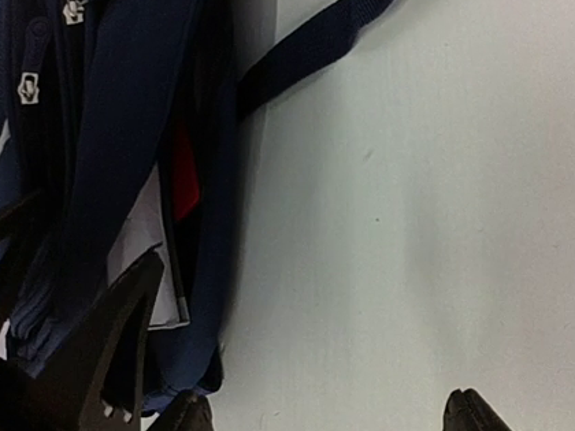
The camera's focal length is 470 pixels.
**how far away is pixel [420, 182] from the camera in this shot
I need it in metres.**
About 0.155 m

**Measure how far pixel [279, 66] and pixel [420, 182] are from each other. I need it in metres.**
About 0.094 m

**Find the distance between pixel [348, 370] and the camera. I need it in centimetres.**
About 18.1 cm

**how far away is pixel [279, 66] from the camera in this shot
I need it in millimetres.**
About 210 mm

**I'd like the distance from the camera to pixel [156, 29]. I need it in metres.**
About 0.188 m

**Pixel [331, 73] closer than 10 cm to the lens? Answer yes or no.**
No

